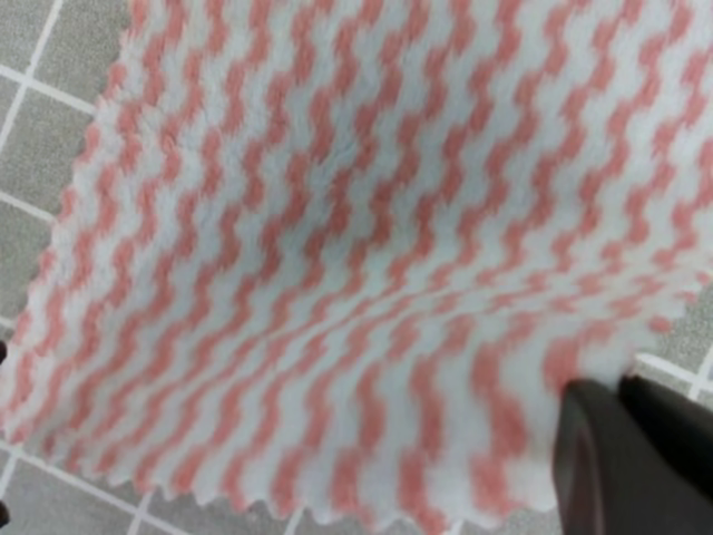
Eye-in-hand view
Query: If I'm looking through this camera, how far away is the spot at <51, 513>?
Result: 24.5 cm.
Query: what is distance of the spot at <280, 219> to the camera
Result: 18.9 cm.
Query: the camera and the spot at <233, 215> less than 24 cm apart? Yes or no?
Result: Yes.
